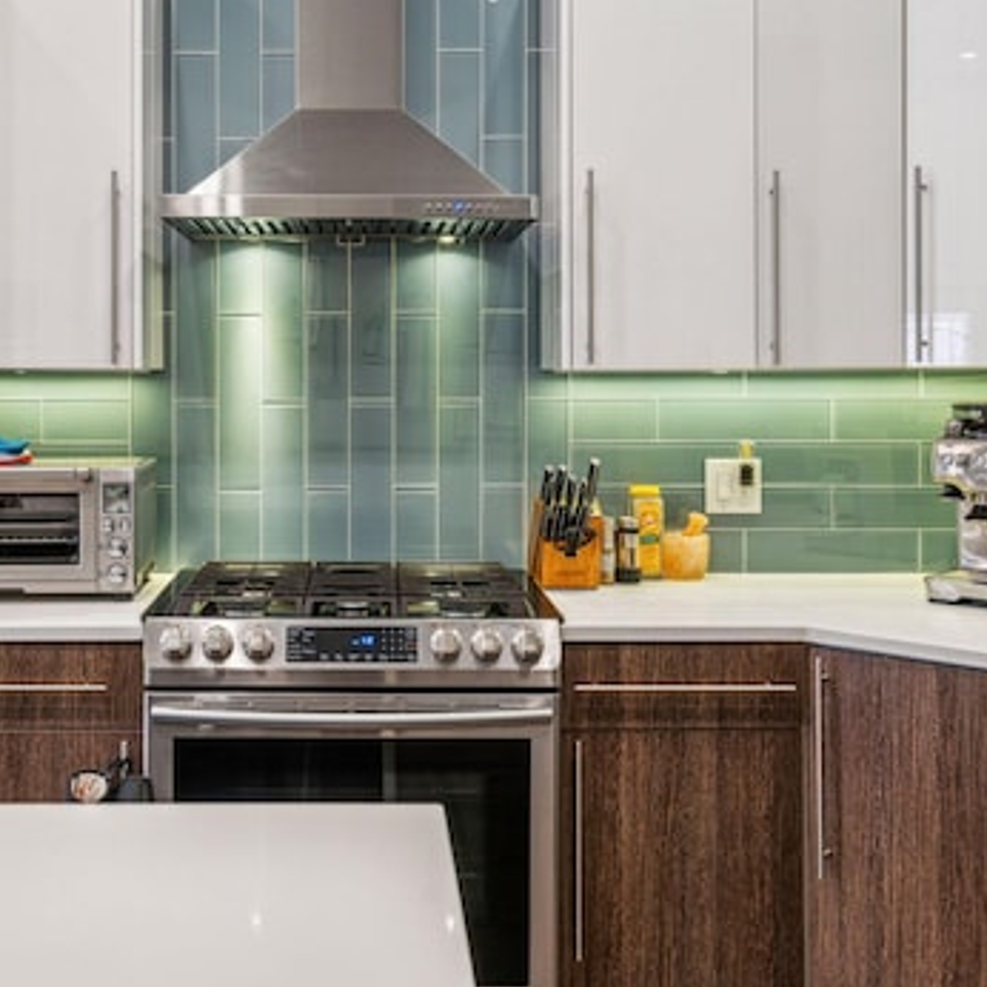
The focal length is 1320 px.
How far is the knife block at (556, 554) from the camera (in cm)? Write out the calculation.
Opposite edges: (543, 505), (544, 590)
True span ~ 18.8 cm
Apparent span = sqrt((544 - 543)**2 + (590 - 505)**2) = 85 px
Depth = focal length * true span / apparent span = 1320 * 18.8 / 85 = 292.0 cm
